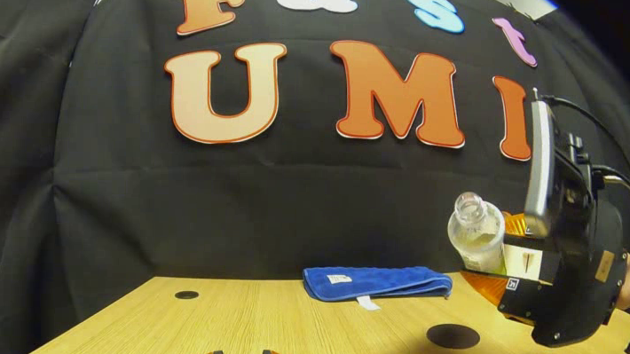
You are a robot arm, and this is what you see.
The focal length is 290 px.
How far into the scene is pixel 96,264, counting from the camera (centimeters)?
The camera is separated from pixel 96,264 by 55.1 cm.
Which sits in front relative to the camera, pixel 127,324 or pixel 263,178?
Comparing pixel 127,324 with pixel 263,178, the nearer to the camera is pixel 127,324.
Kindly provide the distance between pixel 96,264 and pixel 314,169. (in centimeters)
The estimated distance from pixel 314,169 to pixel 96,264 is 64.9 cm.
distance camera pixel 74,308
(in centimeters)
In this image, the depth of pixel 74,308 is roughly 48.5 cm.
